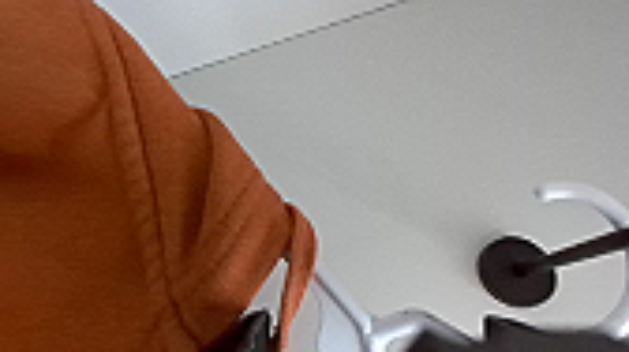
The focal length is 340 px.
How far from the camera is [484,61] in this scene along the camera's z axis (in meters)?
0.26

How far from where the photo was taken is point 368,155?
0.24m

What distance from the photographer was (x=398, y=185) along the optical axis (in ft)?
0.75

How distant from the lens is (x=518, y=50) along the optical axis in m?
0.27

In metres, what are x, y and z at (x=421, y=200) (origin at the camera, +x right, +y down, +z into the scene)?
(0.074, 0.010, 0.225)

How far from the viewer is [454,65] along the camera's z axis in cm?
26.1

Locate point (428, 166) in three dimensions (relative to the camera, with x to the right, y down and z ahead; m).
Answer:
(0.082, -0.013, 0.231)

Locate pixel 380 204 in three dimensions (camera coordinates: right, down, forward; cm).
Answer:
(4.8, 1.3, 23.0)

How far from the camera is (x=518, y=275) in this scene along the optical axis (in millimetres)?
197

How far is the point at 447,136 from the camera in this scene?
0.24 meters

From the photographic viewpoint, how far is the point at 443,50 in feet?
0.87

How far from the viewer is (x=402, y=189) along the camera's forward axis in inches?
8.99
